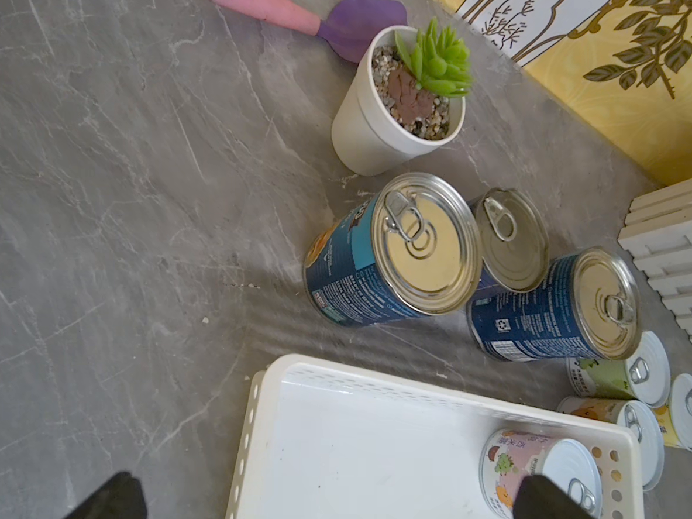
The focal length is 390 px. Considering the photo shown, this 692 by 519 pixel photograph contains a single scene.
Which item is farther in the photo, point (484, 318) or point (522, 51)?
point (522, 51)

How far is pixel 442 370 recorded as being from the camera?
37.0cm

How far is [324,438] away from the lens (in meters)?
0.299

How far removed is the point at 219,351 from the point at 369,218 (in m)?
0.143

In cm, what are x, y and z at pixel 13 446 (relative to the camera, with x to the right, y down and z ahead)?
(-19.3, 10.2, 21.2)

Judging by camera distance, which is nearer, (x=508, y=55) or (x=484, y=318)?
(x=484, y=318)

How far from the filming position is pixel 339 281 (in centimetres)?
27.0

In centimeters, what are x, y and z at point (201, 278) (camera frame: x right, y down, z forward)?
(-10.8, 1.3, 28.4)

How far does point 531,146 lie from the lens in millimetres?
513

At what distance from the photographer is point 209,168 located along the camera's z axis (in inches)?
12.02

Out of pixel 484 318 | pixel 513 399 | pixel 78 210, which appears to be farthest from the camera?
pixel 513 399

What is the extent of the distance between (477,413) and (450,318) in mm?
85

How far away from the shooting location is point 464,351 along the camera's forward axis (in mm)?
389

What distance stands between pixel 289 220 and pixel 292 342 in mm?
95

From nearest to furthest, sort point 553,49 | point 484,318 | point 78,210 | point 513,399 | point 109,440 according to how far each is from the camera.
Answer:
1. point 109,440
2. point 78,210
3. point 484,318
4. point 513,399
5. point 553,49

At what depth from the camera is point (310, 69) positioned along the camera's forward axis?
0.373m

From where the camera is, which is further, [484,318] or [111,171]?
[484,318]

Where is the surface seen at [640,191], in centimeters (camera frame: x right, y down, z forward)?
(43.6, -9.3, 61.6)

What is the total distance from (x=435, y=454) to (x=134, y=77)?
379 millimetres

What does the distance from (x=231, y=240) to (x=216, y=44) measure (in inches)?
6.32

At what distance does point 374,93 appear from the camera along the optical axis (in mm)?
284

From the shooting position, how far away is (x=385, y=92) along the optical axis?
1.000 feet

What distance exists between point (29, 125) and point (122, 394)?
17.9 centimetres
